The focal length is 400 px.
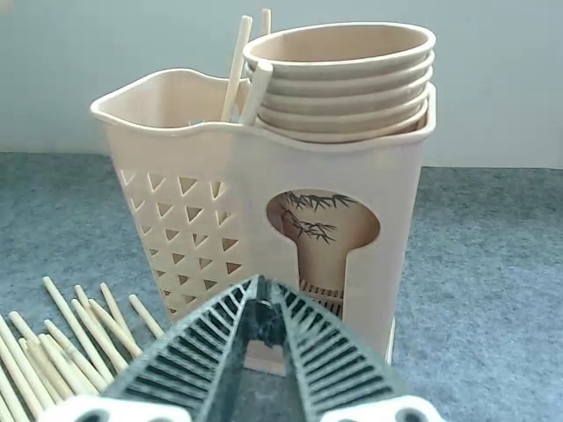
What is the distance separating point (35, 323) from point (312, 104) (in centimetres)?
26.3

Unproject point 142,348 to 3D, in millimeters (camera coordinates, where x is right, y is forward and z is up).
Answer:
(-97, 258, -89)

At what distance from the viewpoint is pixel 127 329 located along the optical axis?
270 millimetres

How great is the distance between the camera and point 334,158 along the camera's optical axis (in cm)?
14.7

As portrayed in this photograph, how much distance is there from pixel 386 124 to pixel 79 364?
228mm

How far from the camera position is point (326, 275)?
0.633ft

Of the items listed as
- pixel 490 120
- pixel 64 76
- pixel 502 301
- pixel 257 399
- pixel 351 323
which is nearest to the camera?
pixel 351 323

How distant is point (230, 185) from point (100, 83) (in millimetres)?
386

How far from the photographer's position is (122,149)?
0.176 m

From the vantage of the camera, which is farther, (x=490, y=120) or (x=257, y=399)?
(x=490, y=120)

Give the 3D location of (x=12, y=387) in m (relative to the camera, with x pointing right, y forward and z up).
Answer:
(-0.169, 0.238, -0.106)

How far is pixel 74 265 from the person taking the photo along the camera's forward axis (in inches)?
13.11

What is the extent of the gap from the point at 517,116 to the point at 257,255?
35.7 centimetres

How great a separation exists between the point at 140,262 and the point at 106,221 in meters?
0.084

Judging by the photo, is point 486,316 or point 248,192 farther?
point 486,316

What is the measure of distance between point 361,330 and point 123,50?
1.335ft

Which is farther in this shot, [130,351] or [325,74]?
[130,351]

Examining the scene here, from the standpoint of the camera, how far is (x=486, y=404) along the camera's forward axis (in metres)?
0.219

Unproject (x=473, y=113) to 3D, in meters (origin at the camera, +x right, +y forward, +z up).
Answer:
(0.192, 0.420, 0.103)

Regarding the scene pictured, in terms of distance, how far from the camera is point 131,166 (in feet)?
0.594

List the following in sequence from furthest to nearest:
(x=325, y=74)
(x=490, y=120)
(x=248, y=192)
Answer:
1. (x=490, y=120)
2. (x=248, y=192)
3. (x=325, y=74)

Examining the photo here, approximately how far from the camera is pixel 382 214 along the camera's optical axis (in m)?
0.159

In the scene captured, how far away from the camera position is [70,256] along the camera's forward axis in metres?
0.344
